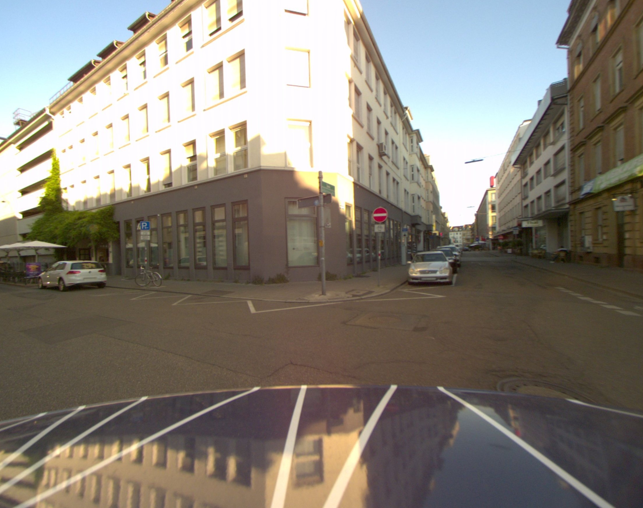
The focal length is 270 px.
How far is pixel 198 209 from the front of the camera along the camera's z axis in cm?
1343

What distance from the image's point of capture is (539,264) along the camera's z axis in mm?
21863

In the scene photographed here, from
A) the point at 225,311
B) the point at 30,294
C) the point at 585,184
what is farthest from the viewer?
the point at 585,184

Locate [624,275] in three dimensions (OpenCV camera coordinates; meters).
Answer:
(14.02, 1.01, 13.36)

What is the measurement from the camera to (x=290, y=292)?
10.2 m

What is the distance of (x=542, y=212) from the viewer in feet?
90.4

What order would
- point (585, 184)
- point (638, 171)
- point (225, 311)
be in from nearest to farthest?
point (225, 311) < point (638, 171) < point (585, 184)

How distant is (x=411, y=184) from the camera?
3065cm

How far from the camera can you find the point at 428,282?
10.9 m

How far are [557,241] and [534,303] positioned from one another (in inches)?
976

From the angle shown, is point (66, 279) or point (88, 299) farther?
point (66, 279)

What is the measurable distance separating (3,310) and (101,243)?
12.0 meters

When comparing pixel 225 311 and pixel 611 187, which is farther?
pixel 611 187

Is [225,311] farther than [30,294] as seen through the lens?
No

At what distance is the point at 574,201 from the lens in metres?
19.6

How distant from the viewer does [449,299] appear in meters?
8.68

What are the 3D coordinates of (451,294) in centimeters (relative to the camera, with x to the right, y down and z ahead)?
(457, 144, 983)

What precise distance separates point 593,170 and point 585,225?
3592 mm

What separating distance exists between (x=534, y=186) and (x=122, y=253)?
139 feet

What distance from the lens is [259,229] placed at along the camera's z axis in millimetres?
11585

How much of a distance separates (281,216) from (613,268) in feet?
60.3

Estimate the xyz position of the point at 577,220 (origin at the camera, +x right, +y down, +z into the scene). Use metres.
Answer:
(17.97, -2.40, 20.04)

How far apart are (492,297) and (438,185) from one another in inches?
2569
